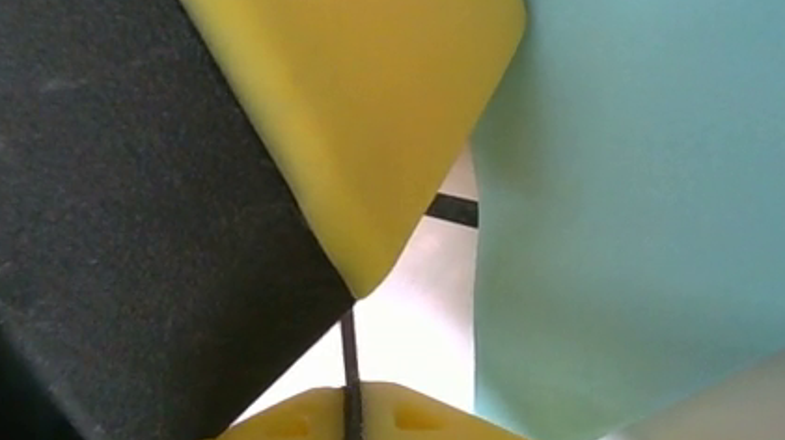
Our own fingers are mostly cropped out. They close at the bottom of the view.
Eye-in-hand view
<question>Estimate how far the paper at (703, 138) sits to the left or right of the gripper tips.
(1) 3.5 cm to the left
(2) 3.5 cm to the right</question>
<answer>(2)</answer>
